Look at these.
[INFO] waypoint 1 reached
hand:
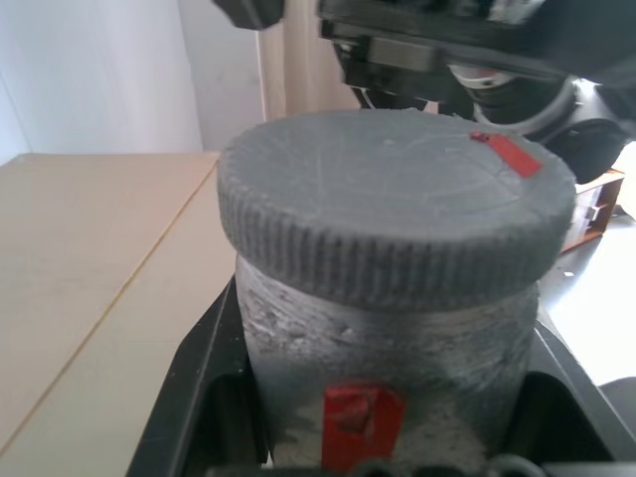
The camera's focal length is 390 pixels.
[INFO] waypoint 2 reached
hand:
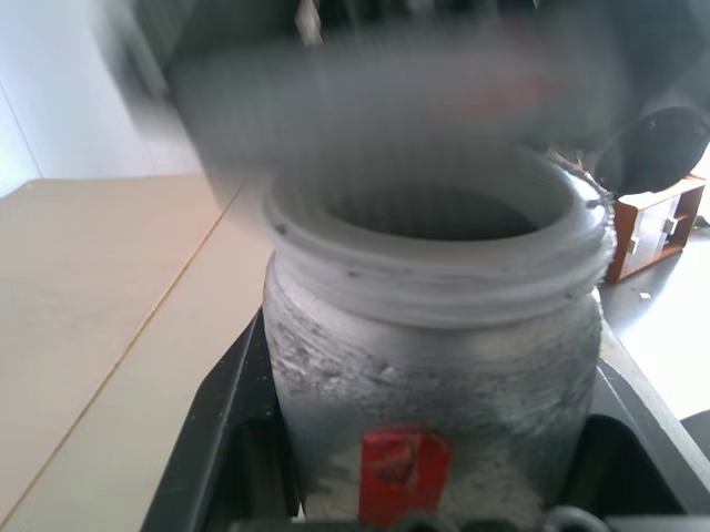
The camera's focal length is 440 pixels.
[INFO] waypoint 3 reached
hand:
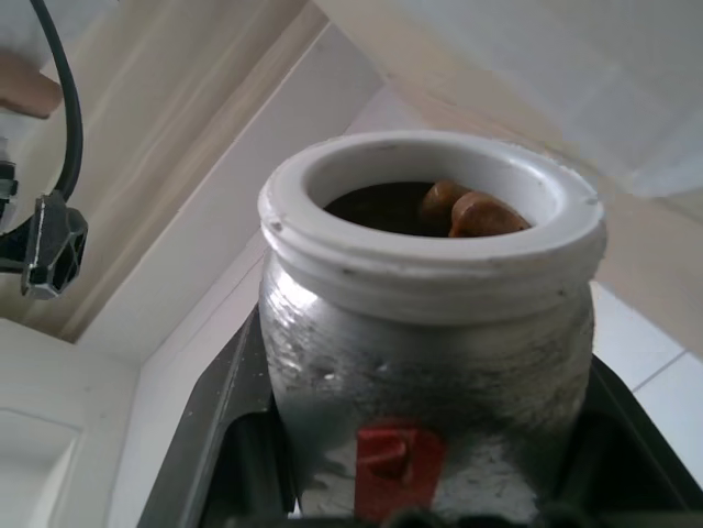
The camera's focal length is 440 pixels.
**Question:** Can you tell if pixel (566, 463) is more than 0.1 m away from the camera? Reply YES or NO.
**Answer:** NO

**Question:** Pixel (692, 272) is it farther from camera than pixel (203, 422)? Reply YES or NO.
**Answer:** YES

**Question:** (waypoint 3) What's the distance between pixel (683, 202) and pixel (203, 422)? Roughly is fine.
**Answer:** 0.22 m

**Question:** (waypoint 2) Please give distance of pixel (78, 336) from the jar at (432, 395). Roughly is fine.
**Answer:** 0.41 m

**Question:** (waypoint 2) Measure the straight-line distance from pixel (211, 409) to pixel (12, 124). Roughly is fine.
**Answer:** 0.92 m

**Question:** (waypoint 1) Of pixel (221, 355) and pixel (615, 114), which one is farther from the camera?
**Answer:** pixel (615, 114)

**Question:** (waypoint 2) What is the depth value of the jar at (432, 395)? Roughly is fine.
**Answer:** 0.05 m

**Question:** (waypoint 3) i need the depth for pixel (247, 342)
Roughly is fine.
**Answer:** 0.07 m

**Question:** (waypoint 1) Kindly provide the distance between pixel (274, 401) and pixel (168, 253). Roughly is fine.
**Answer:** 0.40 m

